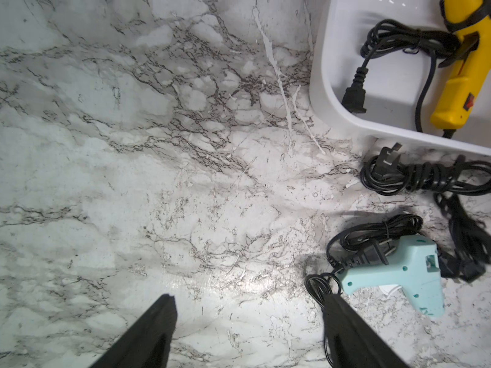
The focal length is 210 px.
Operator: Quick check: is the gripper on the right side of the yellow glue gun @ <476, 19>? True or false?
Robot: false
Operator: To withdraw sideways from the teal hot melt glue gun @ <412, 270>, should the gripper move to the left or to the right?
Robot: left
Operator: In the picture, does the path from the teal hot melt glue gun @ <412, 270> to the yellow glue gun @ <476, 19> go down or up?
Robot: up
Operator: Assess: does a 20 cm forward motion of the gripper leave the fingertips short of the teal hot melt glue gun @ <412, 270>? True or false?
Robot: false
